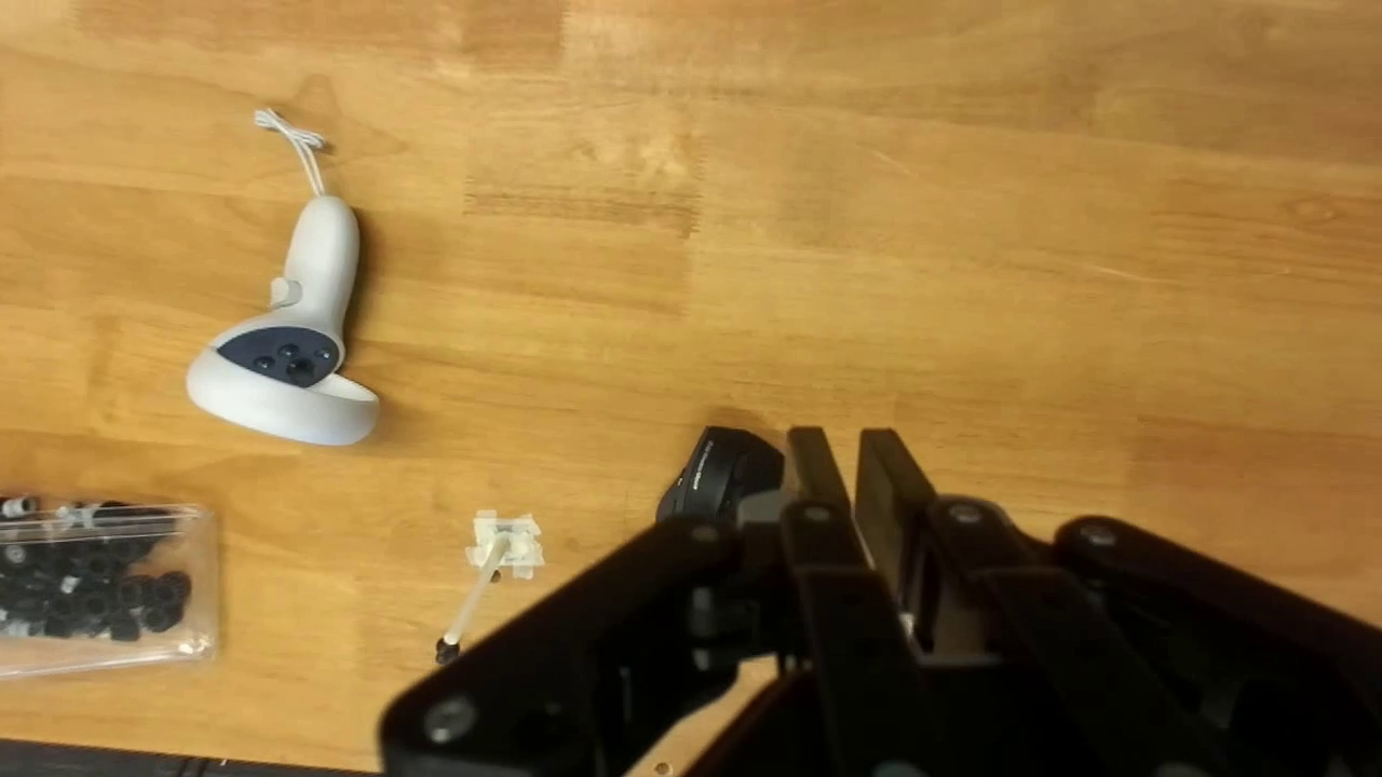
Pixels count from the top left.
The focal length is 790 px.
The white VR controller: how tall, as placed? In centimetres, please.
Approximately 9.2 cm.
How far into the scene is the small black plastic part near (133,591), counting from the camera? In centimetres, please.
Approximately 49.7 cm.
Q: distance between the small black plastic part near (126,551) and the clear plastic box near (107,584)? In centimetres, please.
Approximately 2.4 cm.
